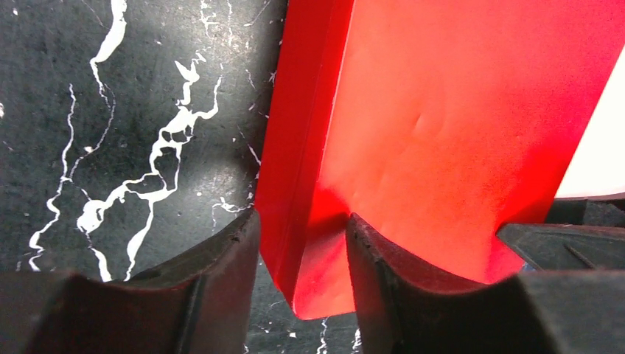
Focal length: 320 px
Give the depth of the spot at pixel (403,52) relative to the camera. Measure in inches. 5.3 inches
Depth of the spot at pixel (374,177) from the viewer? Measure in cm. 14.9 centimeters
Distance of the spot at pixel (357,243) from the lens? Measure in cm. 11.4 centimeters
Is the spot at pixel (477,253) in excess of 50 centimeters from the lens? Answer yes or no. no
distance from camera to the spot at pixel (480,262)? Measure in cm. 21.4 centimeters
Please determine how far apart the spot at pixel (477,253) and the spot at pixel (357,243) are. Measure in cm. 13.7 centimeters
